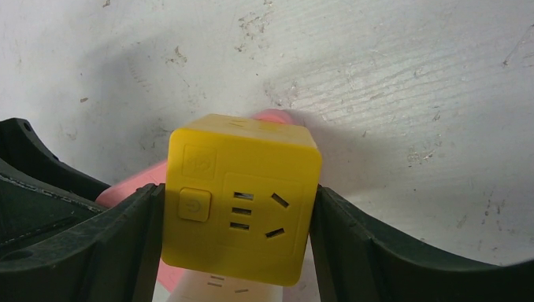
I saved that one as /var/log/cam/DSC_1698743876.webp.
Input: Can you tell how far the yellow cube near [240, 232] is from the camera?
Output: approximately 13.3 cm
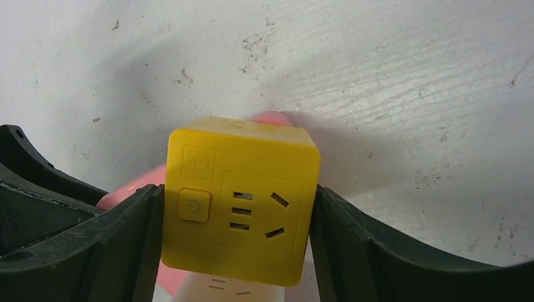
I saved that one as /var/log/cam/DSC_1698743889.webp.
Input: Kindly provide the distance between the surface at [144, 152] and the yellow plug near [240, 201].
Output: approximately 18.8 cm
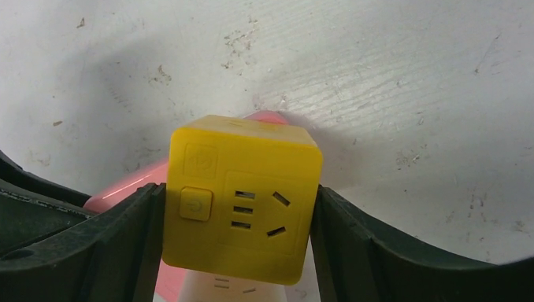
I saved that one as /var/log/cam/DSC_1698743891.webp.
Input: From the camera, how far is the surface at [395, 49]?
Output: approximately 19.5 cm
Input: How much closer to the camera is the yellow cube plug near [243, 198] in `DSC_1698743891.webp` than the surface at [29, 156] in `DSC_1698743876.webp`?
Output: 9.8 cm
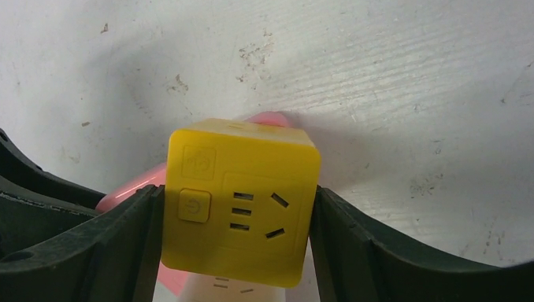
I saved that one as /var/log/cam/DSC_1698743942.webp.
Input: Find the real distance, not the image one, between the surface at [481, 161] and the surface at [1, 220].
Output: approximately 24.8 cm
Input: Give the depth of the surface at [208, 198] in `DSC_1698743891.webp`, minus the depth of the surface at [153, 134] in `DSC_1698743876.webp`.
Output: -14.5 cm
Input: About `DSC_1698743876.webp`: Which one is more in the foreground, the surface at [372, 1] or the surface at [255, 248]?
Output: the surface at [255, 248]
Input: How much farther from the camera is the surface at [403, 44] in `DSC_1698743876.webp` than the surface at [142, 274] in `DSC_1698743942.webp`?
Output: 7.2 cm
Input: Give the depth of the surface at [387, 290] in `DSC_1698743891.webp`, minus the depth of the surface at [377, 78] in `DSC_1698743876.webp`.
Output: -11.8 cm
